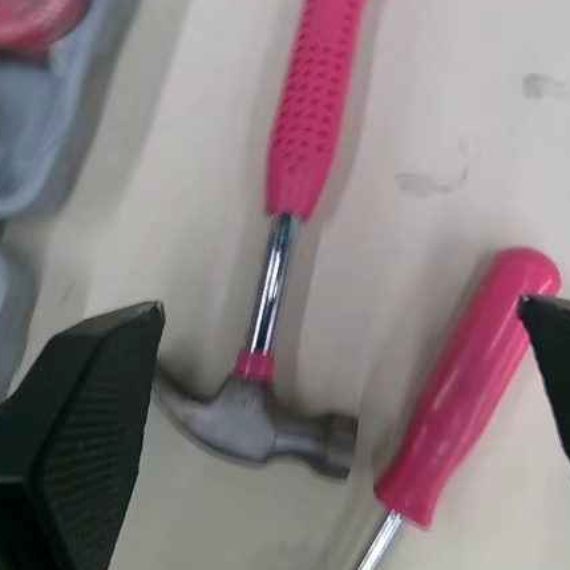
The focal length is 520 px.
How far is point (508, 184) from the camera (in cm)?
16.5
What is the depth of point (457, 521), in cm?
15.1
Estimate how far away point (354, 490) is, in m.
0.156
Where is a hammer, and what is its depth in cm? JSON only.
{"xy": [242, 424], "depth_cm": 15.3}
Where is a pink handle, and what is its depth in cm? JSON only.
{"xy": [478, 363], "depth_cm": 14.2}
